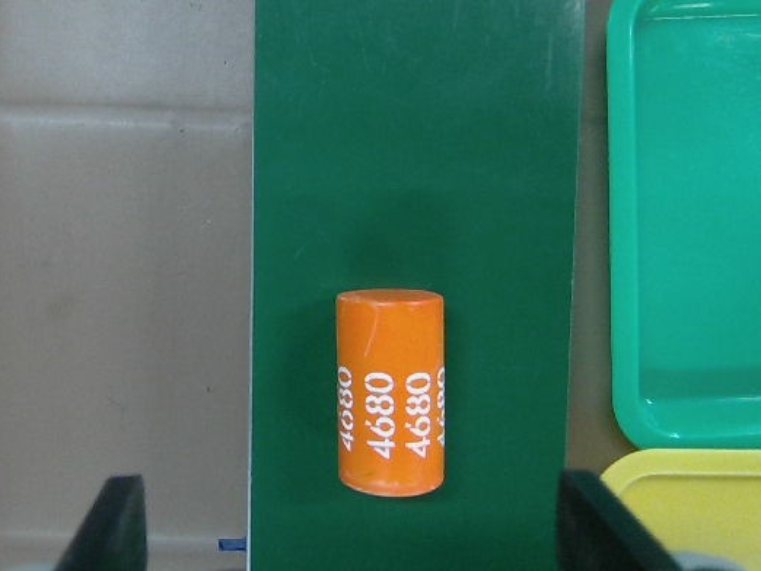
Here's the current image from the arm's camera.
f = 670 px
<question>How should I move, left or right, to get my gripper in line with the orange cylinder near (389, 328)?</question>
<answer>Hmm, right.</answer>
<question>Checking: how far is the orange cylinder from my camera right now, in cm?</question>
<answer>27.1 cm, roughly.</answer>
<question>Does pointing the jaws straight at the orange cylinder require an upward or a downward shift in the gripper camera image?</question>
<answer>Shift up, then it points at the orange cylinder.</answer>
